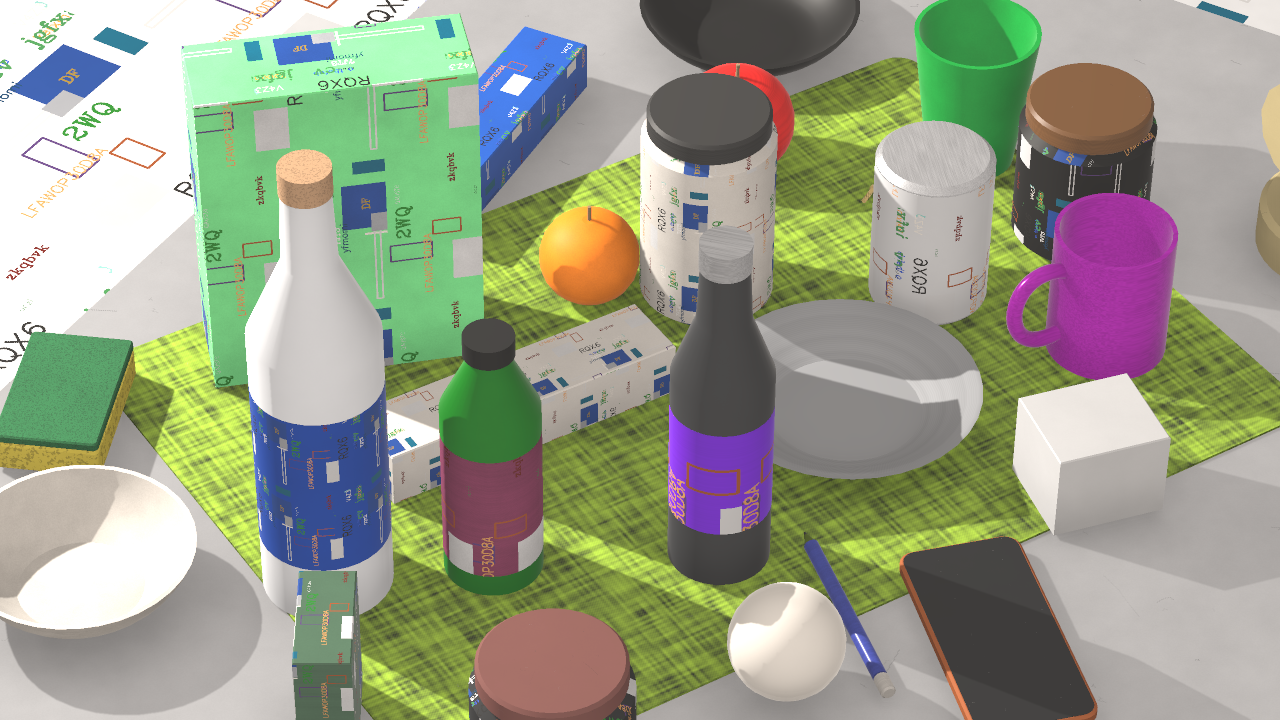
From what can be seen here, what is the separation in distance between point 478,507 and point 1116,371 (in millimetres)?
432

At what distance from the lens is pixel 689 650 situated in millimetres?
2383

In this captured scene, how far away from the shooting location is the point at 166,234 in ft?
12.718

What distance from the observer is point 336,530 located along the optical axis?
2.355 m

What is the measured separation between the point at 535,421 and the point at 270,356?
0.533ft

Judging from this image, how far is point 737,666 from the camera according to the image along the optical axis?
232.9cm

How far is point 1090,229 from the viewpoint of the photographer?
2.575 m

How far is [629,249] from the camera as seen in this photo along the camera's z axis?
101.90 inches

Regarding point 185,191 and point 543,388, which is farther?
point 185,191

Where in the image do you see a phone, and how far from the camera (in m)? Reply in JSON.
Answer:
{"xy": [996, 633], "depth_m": 2.383}

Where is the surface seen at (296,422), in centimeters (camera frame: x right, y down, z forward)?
(-18.9, 3.4, 230.2)

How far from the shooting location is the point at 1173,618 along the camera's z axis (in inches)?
94.79

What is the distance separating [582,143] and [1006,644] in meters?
0.536

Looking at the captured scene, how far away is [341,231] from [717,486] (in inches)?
11.52

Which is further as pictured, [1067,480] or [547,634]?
[1067,480]

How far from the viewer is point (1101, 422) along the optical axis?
8.027 ft

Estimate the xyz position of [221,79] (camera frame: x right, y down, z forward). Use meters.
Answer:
(-0.243, -0.163, 2.433)

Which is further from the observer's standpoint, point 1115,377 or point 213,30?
point 213,30

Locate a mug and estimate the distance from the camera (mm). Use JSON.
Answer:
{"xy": [1104, 287], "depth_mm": 2516}
